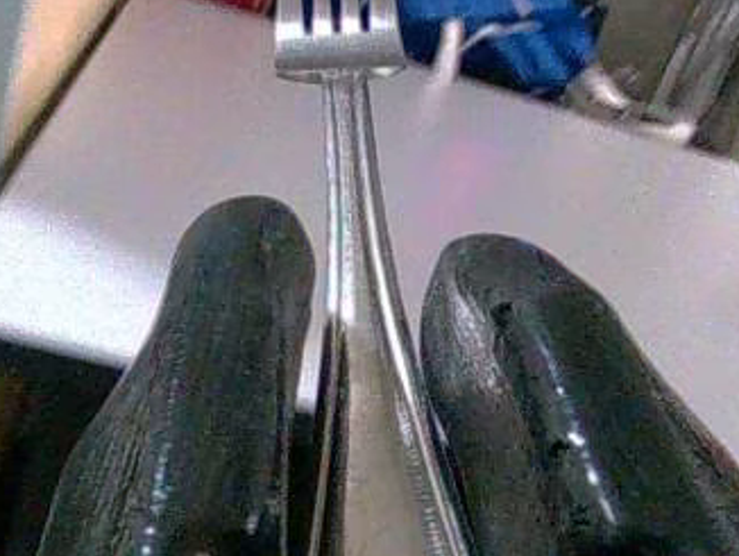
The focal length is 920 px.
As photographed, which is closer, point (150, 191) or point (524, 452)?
point (524, 452)

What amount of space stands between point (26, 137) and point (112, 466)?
45.1 cm

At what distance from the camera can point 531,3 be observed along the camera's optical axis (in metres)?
1.000

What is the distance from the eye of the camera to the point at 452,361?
86 mm

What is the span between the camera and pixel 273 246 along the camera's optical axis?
0.086 meters

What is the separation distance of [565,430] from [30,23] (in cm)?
39.4

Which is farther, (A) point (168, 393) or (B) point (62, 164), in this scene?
(B) point (62, 164)

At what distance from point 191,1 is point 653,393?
856mm

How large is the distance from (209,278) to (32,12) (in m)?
0.367

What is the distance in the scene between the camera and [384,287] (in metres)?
0.105

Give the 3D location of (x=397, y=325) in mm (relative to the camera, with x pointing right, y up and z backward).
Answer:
(3, -5, -100)

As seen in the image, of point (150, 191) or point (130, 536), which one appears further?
point (150, 191)

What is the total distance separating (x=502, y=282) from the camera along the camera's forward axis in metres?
0.082

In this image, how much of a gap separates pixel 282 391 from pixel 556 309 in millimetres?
23

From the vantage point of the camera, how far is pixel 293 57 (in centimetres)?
14.6

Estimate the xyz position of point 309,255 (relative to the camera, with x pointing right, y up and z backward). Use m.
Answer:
(-0.007, 0.002, -0.096)

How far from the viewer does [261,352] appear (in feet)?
0.231

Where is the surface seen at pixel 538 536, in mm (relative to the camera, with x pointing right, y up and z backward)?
(11, -18, -66)

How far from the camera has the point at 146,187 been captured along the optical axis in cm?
42.8

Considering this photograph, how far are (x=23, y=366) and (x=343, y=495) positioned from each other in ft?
0.829

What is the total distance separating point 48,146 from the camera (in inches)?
16.99
